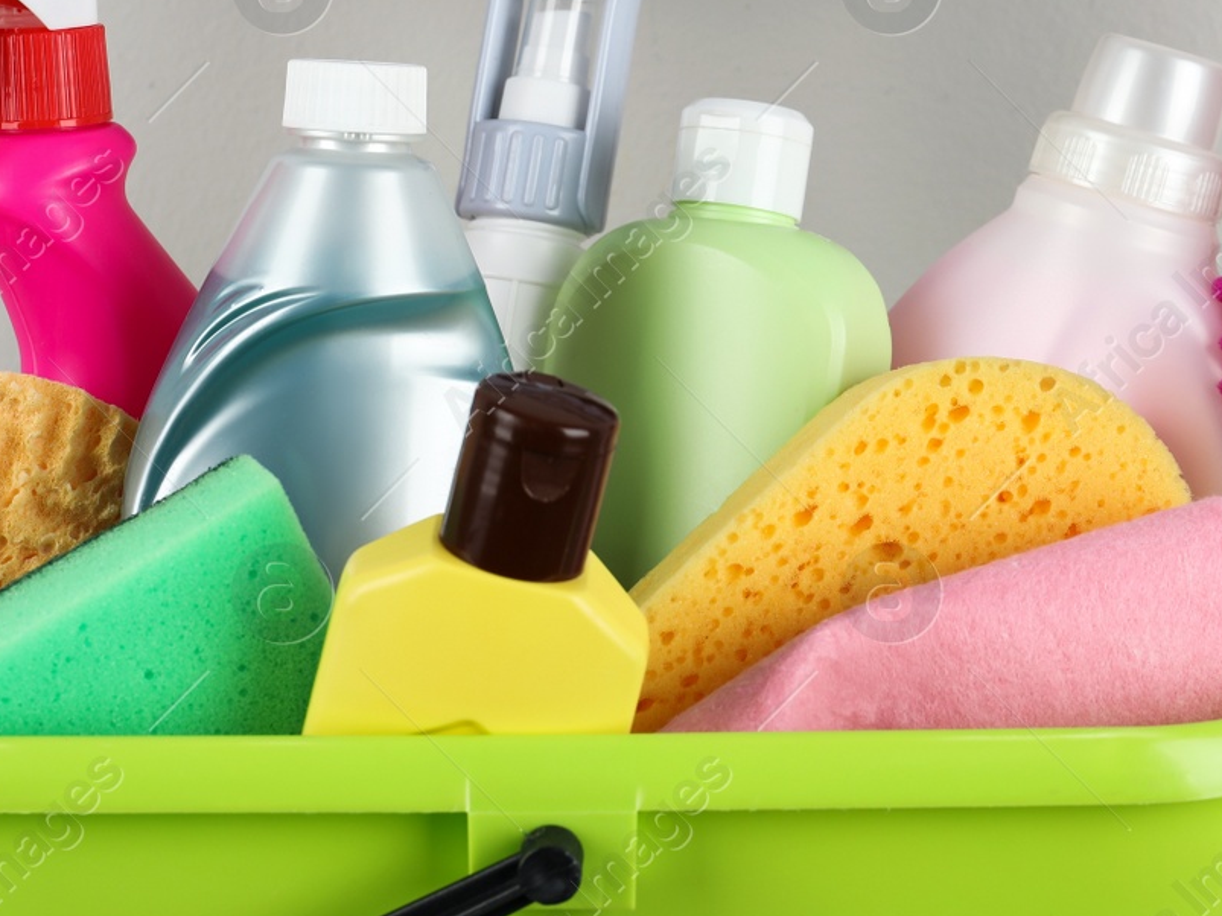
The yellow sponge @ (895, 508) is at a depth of 48.1 cm.
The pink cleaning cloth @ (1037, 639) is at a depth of 44.5 cm.
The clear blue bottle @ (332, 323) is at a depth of 49.6 cm.
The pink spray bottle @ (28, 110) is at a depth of 53.3 cm.
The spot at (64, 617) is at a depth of 42.6 cm.
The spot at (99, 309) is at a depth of 54.3 cm.
